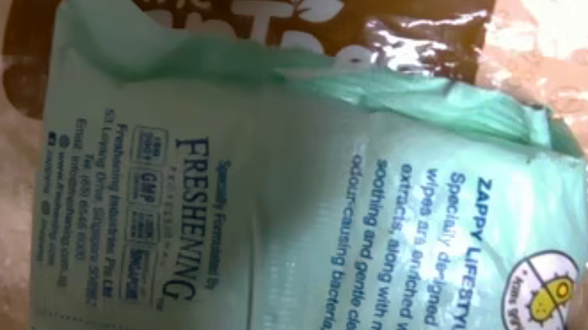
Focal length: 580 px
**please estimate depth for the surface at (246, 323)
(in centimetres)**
7.0cm

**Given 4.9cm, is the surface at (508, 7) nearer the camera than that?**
no

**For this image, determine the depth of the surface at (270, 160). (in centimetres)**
6.7cm

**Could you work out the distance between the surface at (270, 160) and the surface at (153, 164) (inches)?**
0.5in

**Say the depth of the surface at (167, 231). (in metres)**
0.068m

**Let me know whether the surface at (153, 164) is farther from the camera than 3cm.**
yes

